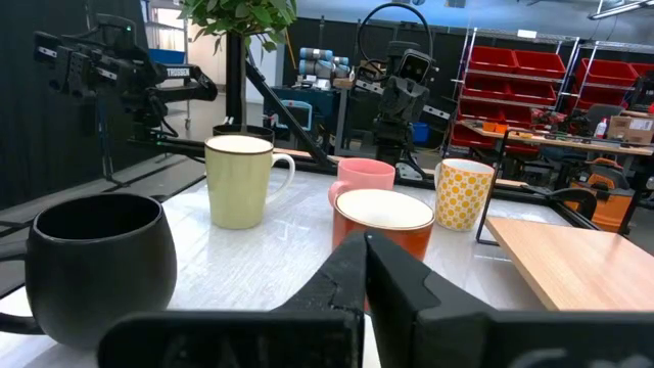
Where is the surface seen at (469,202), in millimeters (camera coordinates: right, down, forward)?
(221, 28, 520)

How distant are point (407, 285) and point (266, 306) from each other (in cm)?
29.6

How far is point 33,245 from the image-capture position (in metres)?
0.218

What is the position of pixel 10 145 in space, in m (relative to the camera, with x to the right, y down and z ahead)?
(-2.028, -0.253, 2.078)

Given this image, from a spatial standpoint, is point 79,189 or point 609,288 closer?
point 609,288

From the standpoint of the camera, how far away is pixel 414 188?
2.387ft

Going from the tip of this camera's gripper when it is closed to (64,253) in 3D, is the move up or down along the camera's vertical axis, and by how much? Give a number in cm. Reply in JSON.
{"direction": "down", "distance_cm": 2.6}

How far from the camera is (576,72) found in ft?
11.765

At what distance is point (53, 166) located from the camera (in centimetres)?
238.8

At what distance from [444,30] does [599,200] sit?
2451mm

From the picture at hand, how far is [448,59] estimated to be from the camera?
12.747 feet

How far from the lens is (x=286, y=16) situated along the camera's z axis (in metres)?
0.552

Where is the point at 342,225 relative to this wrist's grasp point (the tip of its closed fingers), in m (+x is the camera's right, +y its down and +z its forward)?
(0.001, 0.016, 0.174)

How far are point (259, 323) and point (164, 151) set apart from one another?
0.894 m

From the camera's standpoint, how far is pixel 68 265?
0.709ft

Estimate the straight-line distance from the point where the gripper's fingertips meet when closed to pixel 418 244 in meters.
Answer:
0.180

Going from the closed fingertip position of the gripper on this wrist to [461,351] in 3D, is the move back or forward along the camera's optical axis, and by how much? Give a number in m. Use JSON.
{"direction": "back", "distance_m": 0.067}

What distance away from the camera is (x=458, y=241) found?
0.511m

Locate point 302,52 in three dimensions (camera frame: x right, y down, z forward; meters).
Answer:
(-0.222, -1.126, 2.796)

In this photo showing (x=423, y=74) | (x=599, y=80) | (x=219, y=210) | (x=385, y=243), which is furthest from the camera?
(x=599, y=80)

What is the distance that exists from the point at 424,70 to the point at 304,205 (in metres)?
0.315

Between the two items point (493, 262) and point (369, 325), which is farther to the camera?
point (493, 262)

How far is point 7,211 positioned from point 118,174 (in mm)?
951

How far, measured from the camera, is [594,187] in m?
2.480

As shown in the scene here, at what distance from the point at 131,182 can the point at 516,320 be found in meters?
3.373

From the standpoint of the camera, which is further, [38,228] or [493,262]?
[493,262]

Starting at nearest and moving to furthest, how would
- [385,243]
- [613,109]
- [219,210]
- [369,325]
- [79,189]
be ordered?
[385,243] → [369,325] → [219,210] → [79,189] → [613,109]
